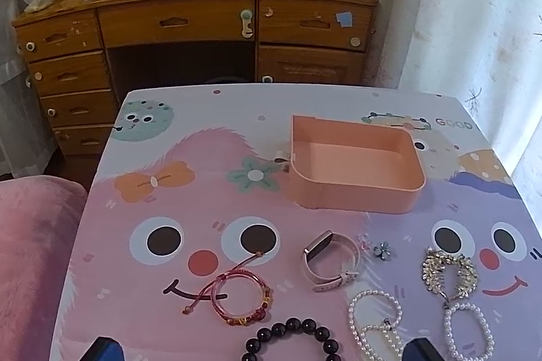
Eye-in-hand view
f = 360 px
The pink box located at (342,164) measures 7.4 inches across.
